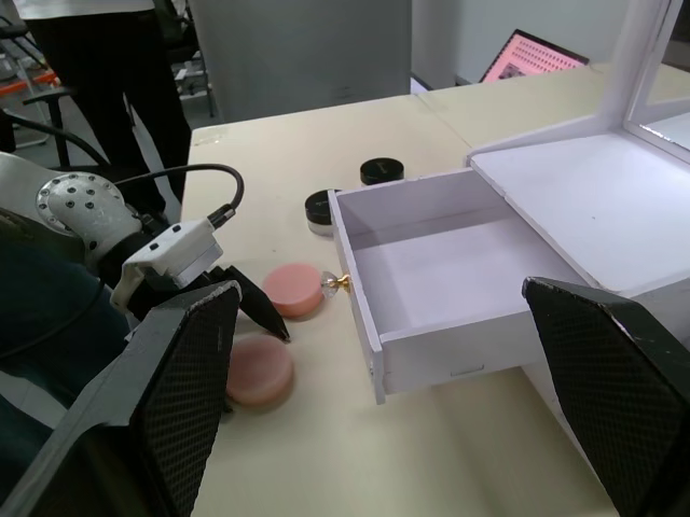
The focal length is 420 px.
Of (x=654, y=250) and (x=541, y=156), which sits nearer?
(x=654, y=250)

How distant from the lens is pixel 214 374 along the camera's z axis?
8.3 cm

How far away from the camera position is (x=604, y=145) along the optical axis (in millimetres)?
312

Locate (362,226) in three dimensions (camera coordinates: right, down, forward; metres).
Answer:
(0.012, -0.020, 0.322)

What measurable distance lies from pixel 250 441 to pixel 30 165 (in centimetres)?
24.9

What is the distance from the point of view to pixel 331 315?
1.204 feet

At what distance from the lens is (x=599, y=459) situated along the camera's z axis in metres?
0.076

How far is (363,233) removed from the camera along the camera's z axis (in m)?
0.325

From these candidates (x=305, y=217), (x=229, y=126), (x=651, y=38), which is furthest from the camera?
(x=229, y=126)

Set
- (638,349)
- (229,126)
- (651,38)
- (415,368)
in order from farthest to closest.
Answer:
(229,126) → (651,38) → (415,368) → (638,349)

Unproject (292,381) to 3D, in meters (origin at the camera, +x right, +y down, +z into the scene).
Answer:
(-0.040, 0.096, 0.319)

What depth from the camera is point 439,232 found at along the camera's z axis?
1.049ft

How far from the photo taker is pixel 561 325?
8.9 cm

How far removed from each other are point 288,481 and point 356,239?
0.169 m

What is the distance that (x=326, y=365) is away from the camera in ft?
1.075

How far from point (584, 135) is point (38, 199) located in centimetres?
40.1

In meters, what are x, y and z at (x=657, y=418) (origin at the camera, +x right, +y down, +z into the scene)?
(0.046, 0.024, 0.062)

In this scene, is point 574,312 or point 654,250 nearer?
point 574,312

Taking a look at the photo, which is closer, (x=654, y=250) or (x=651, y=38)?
(x=654, y=250)

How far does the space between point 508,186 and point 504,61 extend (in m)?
1.117

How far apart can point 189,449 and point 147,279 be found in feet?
0.725

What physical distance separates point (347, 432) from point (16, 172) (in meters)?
0.289

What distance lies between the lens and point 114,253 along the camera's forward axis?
0.985 feet
